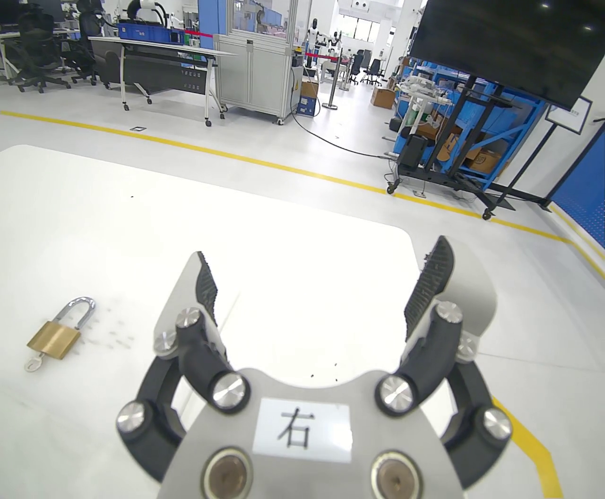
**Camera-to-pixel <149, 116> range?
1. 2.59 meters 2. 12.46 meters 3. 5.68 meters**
1

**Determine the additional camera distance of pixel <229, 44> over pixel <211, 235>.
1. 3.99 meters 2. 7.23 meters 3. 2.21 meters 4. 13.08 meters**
3

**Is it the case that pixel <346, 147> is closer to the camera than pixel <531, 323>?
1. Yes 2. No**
2

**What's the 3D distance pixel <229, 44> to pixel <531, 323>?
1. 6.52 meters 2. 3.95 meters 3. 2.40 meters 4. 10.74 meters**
2

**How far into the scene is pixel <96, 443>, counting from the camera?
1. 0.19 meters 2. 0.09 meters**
1

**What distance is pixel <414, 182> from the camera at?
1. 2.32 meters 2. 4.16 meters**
1

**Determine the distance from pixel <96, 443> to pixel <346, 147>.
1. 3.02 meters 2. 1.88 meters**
1

